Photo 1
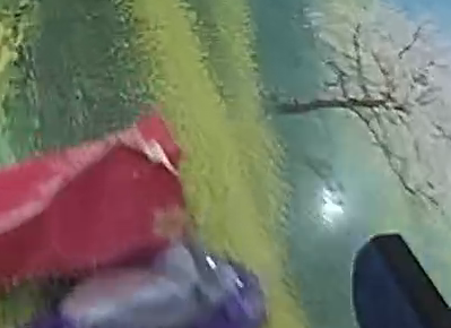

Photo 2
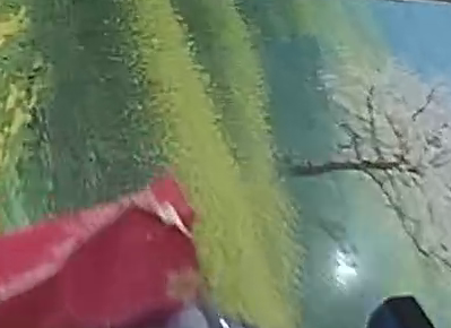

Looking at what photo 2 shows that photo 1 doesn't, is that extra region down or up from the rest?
up

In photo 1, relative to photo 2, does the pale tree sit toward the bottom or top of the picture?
top

